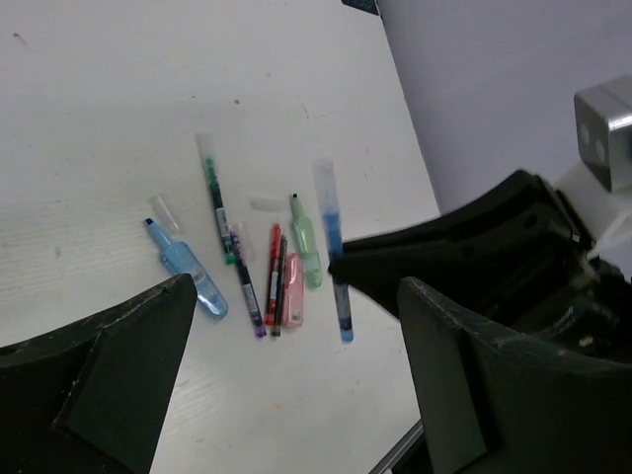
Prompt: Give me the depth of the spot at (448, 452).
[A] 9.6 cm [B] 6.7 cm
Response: A

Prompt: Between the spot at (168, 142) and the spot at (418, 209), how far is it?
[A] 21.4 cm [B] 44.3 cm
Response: B

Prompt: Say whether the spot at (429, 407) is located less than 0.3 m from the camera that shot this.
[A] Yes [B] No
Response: A

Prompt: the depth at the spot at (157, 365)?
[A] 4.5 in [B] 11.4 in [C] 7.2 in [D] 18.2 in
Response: A

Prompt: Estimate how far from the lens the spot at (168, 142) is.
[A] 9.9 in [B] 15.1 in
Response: B

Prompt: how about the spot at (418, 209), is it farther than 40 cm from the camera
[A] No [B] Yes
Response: B

